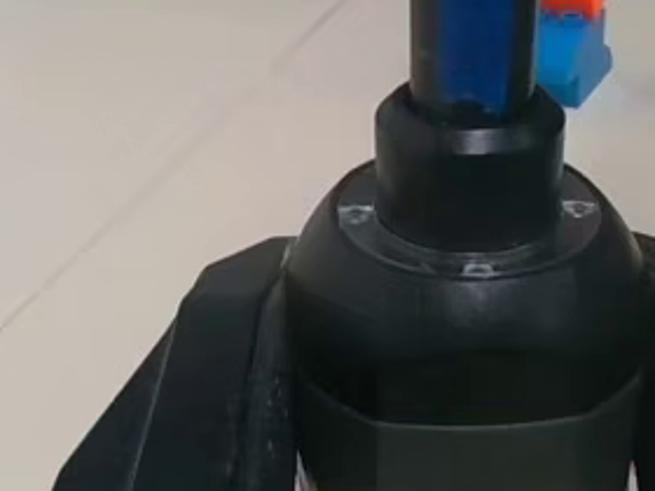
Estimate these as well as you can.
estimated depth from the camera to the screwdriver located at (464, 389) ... 7.4 cm
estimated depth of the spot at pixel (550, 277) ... 7.5 cm
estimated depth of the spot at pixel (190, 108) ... 43.5 cm
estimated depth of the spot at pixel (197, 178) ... 38.0 cm
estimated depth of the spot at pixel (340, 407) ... 8.0 cm
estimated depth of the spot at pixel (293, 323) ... 8.2 cm
